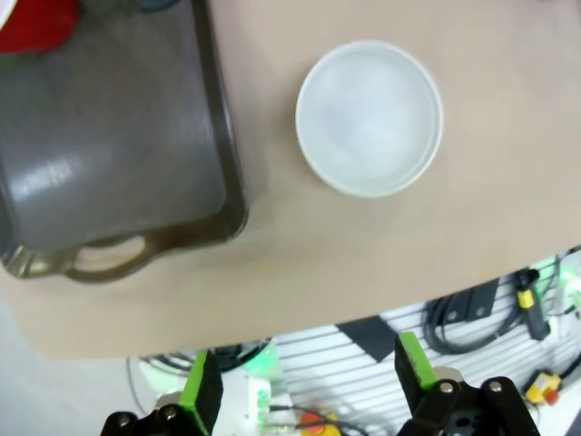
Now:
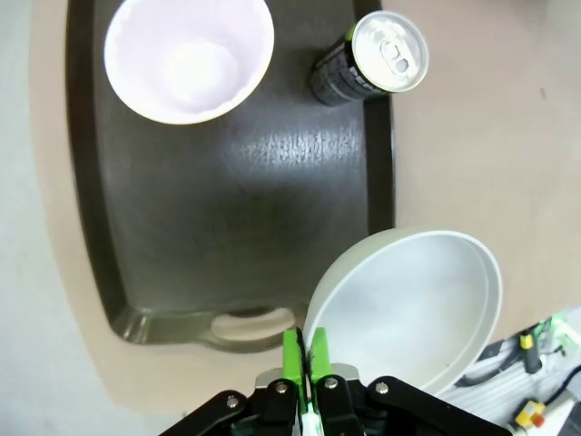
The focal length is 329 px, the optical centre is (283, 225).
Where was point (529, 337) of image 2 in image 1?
[528, 293]
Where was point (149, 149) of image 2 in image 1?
[4, 88]
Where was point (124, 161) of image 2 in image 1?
out of view
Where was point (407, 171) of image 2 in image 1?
[264, 55]
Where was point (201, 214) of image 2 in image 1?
[45, 138]
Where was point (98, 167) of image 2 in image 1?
out of view
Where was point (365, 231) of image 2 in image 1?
[217, 134]
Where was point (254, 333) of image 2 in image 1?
[115, 266]
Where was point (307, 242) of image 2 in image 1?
[148, 153]
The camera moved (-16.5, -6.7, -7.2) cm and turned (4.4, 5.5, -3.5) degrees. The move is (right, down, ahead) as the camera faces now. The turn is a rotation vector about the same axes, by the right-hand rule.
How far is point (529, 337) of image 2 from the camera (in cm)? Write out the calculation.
Same point in image 1: (528, 293)
Lens distortion: too large to triangulate
Estimated depth ≈ 54.6 cm
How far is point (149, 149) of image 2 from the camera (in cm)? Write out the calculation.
Same point in image 1: (4, 88)
Lens distortion: too large to triangulate
Estimated depth ≈ 27.1 cm
